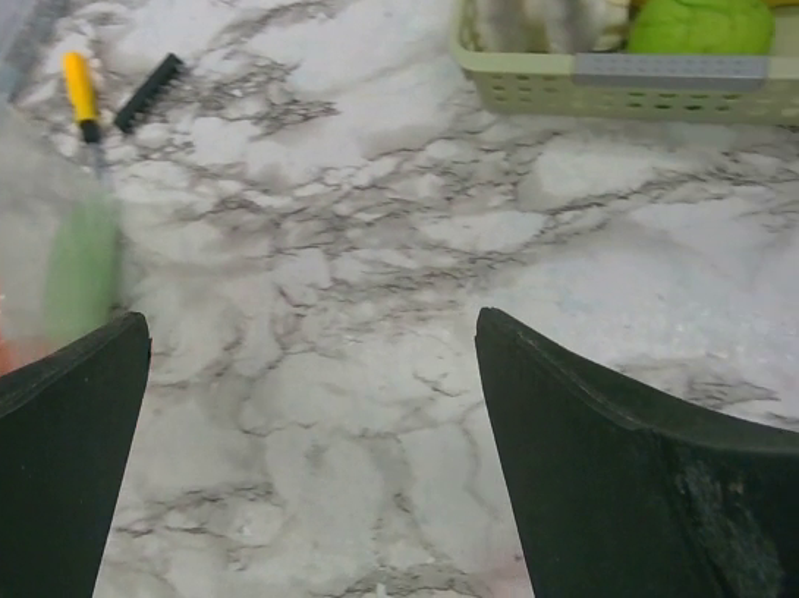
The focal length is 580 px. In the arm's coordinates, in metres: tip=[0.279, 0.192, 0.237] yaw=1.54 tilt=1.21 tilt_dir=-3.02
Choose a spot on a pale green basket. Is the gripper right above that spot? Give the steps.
Pale green basket: pixel (620, 85)
Going straight down, the gripper lands at: (462, 385)
Error right in the picture ≈ 0.101 m
Error up in the picture ≈ 0.132 m
Picture right, in the arm's axes = (cos(yaw), sin(yaw)) = (cos(1.54), sin(1.54)) = (0.031, 1.000)
Picture up, in the arm's axes = (-sin(yaw), cos(yaw)) = (-1.000, 0.031)
Move = error right × picture right + error up × picture up = 0.101 × (0.031, 1.000) + 0.132 × (-1.000, 0.031) = (-0.129, 0.105) m
New position = tip + move = (0.279, 0.192) + (-0.129, 0.105) = (0.150, 0.297) m
Distance to move = √((-0.129)² + 0.105²) = 0.166 m
Lined up (within 0.02 m)? 0.166 ≥ 0.02, so no
